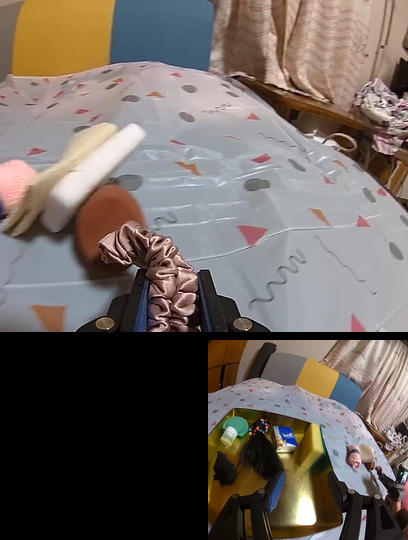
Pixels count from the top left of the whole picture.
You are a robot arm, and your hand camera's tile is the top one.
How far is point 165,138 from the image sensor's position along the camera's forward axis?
33.0cm

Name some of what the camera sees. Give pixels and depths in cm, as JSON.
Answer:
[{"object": "pink satin scrunchie", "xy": [164, 292], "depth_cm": 9.3}]

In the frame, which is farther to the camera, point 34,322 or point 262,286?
point 262,286

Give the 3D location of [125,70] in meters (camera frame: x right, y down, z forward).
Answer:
(-0.197, -0.260, 0.595)

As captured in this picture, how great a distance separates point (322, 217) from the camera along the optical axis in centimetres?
25.4

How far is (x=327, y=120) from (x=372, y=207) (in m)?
0.753

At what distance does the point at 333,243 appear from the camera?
0.723 ft

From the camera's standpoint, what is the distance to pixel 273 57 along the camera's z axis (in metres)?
0.952

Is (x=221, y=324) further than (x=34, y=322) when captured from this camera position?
No

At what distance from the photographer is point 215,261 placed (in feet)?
0.572

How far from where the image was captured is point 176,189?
9.54 inches

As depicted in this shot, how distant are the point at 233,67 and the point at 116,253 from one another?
3.711 ft

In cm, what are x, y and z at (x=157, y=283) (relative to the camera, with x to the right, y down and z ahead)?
(-1.9, 5.0, 9.5)

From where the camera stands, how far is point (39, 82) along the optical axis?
657mm

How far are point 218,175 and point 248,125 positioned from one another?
7.20 inches

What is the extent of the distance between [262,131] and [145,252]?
35.5 centimetres

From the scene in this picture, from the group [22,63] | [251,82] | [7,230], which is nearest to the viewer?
[7,230]

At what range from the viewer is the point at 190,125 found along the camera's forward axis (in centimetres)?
38.6
